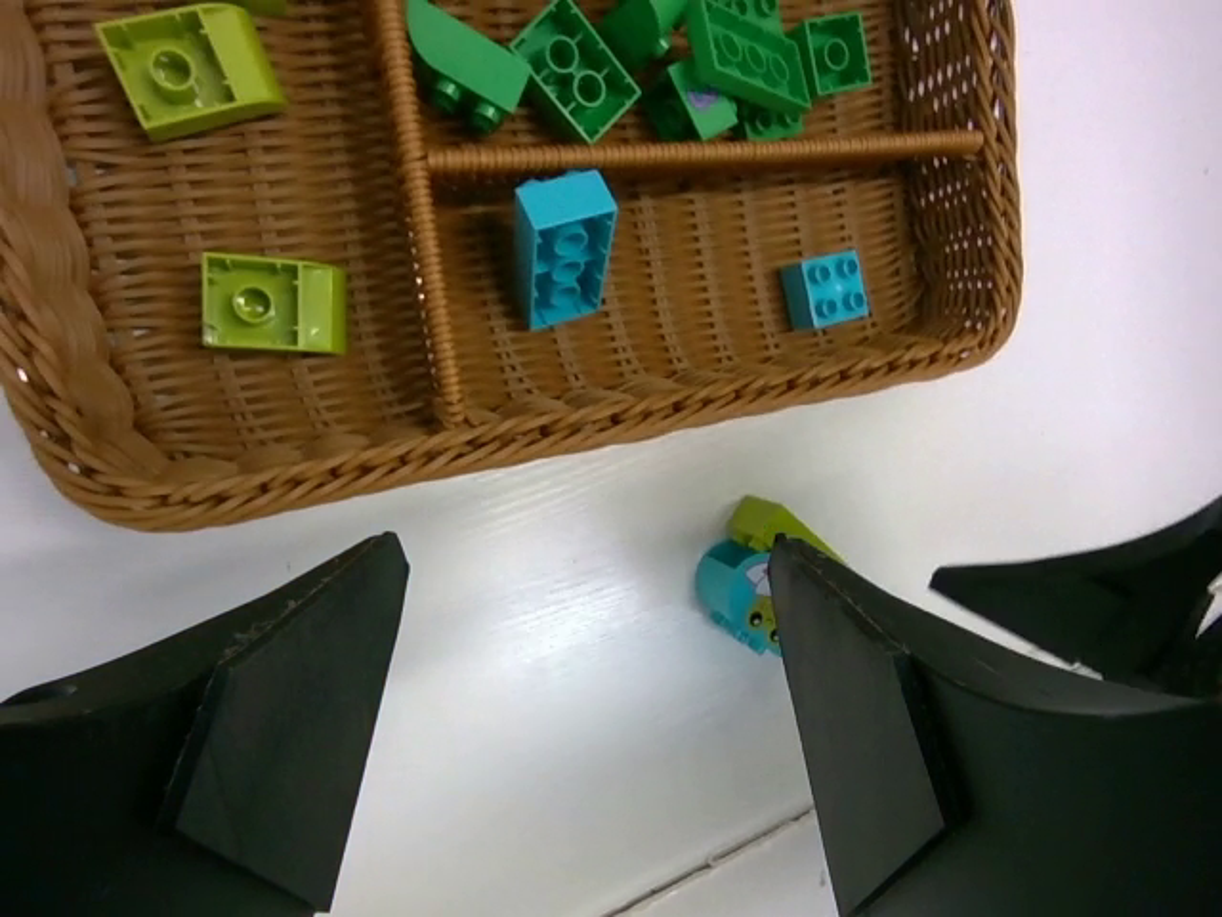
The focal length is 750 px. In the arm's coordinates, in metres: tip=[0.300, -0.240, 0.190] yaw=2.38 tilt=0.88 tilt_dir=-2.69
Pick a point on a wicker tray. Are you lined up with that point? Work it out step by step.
Wicker tray: at (159, 430)
Going straight down, the gripper lands at: (433, 478)
Offset right in the picture: about -0.100 m
Offset up in the picture: about 0.022 m
Picture right, in the arm's axes = (cos(yaw), sin(yaw)) = (cos(2.38), sin(2.38)) = (-0.724, 0.690)
Picture up, in the arm's axes = (-sin(yaw), cos(yaw)) = (-0.690, -0.724)
Move = offset right * picture right + offset up * picture up = -0.100 * (-0.724, 0.690) + 0.022 * (-0.690, -0.724) = (0.057, -0.085) m
New position = tip + move = (0.300, -0.240) + (0.057, -0.085) = (0.357, -0.325) m
Distance to move = sqrt(0.057^2 + (-0.085)^2) = 0.102 m
Lined up (within 0.02 m)? 0.102 >= 0.02, so no
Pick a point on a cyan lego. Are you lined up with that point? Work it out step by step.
Cyan lego: at (566, 214)
Going straight down, the gripper lands at: (433, 478)
Offset right in the picture: about 0.036 m
Offset up in the picture: about 0.095 m
Picture right, in the arm's axes = (cos(yaw), sin(yaw)) = (cos(2.38), sin(2.38)) = (-0.724, 0.690)
Picture up, in the arm's axes = (-sin(yaw), cos(yaw)) = (-0.690, -0.724)
Move = offset right * picture right + offset up * picture up = 0.036 * (-0.724, 0.690) + 0.095 * (-0.690, -0.724) = (-0.092, -0.044) m
New position = tip + move = (0.300, -0.240) + (-0.092, -0.044) = (0.208, -0.284) m
Distance to move = sqrt((-0.092)^2 + (-0.044)^2) = 0.102 m
Lined up (within 0.02 m)? 0.102 >= 0.02, so no
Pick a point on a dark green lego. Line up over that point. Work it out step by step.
Dark green lego: at (684, 109)
Going straight down, the gripper lands at: (433, 478)
Offset right in the picture: about 0.098 m
Offset up in the picture: about 0.150 m
Picture right, in the arm's axes = (cos(yaw), sin(yaw)) = (cos(2.38), sin(2.38)) = (-0.724, 0.690)
Picture up, in the arm's axes = (-sin(yaw), cos(yaw)) = (-0.690, -0.724)
Move = offset right * picture right + offset up * picture up = 0.098 * (-0.724, 0.690) + 0.150 * (-0.690, -0.724) = (-0.174, -0.041) m
New position = tip + move = (0.300, -0.240) + (-0.174, -0.041) = (0.126, -0.281) m
Distance to move = sqrt((-0.174)^2 + (-0.041)^2) = 0.179 m
Lined up before moving (within 0.02 m)? 0.179 >= 0.02, so no
